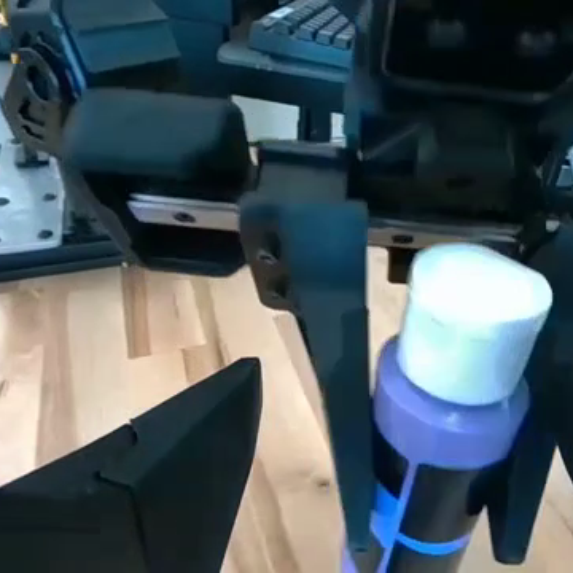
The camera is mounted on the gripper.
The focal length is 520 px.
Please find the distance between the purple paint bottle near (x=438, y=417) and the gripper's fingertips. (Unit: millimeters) I estimate 13 millimeters.
